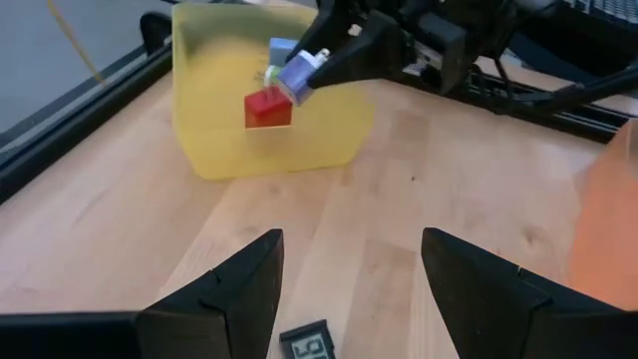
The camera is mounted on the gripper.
How far must the end effector move forward until its tips are level with the red block near (266,108)?
A. 35.0 cm
B. 21.4 cm
B
How far must the end effector travel sideways and vertically to aim directly at the tray near (215,110)?
A. right by 13.6 cm, up by 0.6 cm
B. left by 13.6 cm, up by 0.6 cm
B
Would the tray near (215,110) remain out ahead of the end effector after it moves 20 cm forward?
A. Yes
B. No
A
Relative to the gripper's current aim, how far over and up or down is the red block near (266,108)?
A. right by 6.3 cm, up by 1.8 cm
B. left by 6.3 cm, up by 1.8 cm
B
